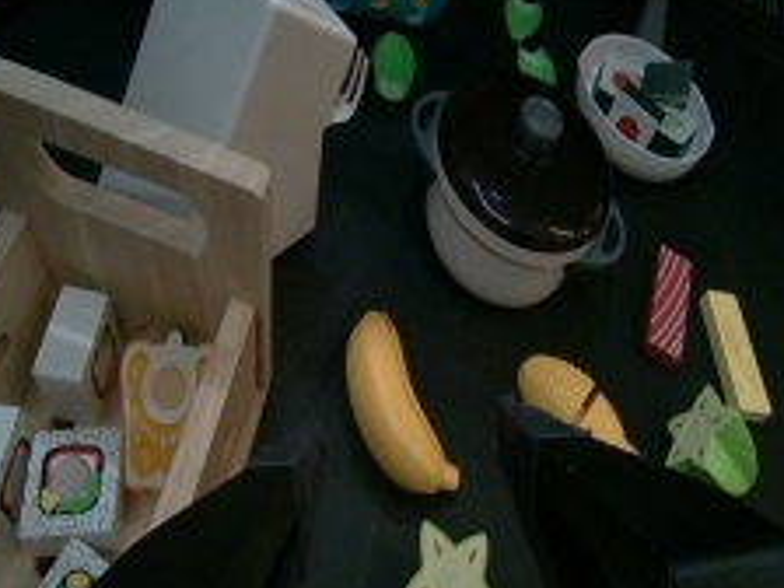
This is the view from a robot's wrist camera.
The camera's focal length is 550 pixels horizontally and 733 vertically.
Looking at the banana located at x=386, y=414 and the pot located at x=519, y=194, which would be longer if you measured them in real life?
The pot.
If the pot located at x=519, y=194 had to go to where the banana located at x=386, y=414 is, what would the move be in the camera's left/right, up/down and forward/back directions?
0.068 m left; 0.083 m down; 0.025 m back.
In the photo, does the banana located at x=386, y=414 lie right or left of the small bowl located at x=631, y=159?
Left.
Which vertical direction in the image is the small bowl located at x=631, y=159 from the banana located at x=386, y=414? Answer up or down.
Up.
